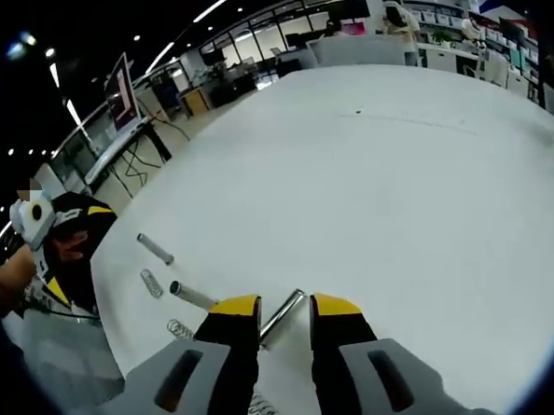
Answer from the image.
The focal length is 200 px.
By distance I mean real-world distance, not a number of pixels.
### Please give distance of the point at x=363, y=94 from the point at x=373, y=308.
48.8 cm

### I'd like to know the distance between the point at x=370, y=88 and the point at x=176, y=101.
566.4 cm

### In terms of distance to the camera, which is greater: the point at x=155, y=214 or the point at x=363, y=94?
the point at x=363, y=94

